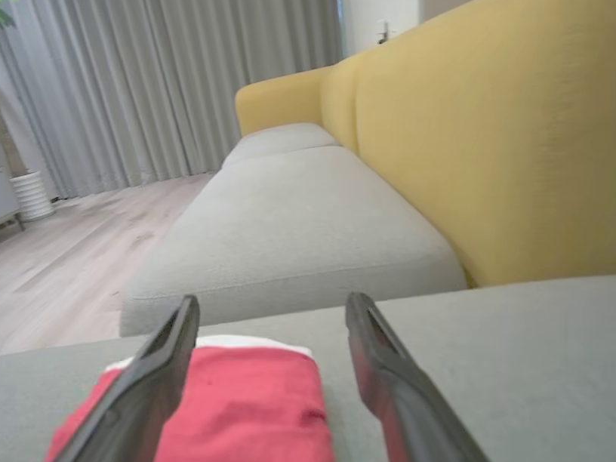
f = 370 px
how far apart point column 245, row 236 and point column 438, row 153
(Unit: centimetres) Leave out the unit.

38.3

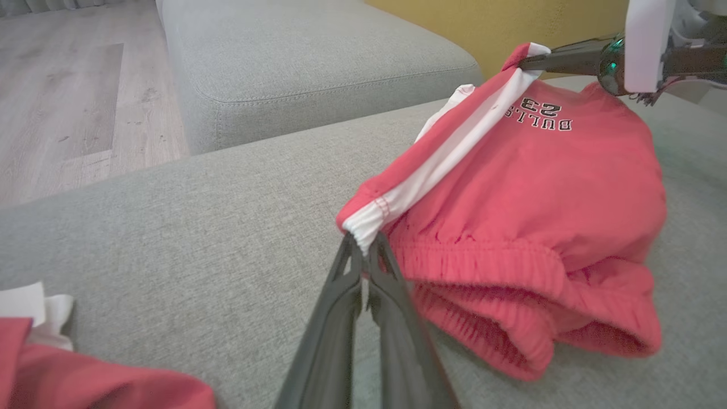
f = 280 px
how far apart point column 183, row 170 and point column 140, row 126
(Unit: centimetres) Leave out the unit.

98.7

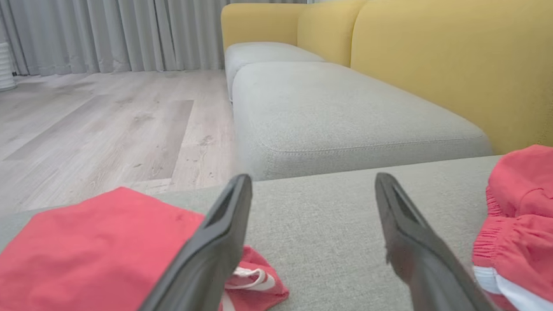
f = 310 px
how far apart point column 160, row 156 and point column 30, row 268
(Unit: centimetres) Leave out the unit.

123.7

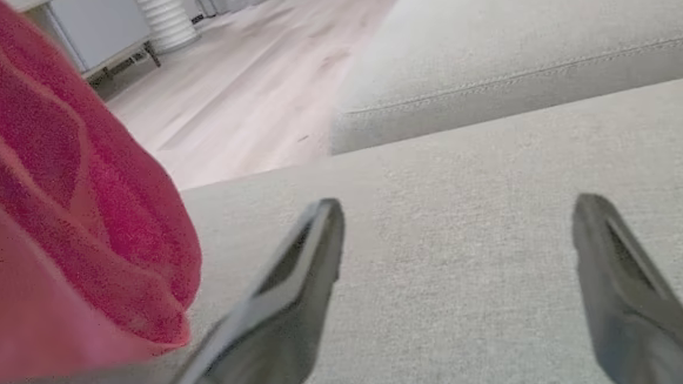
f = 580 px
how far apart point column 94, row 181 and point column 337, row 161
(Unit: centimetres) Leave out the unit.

20.9

